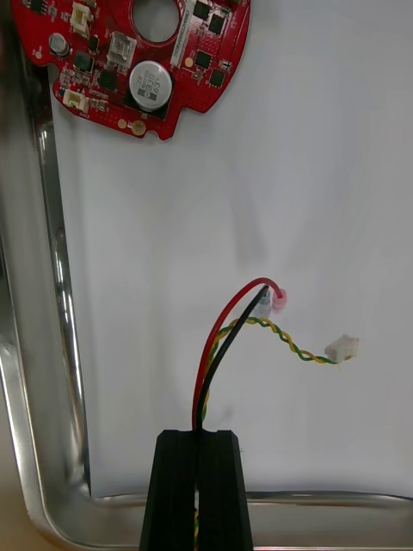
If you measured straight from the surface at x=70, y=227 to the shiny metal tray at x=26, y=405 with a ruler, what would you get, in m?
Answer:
0.086 m
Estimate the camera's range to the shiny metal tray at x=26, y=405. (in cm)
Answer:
15.9 cm
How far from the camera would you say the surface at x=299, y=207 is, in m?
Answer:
0.158 m
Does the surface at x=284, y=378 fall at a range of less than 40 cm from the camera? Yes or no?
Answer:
yes
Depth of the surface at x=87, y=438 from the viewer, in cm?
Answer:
19.2 cm
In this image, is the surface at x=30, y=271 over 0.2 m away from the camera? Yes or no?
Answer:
no
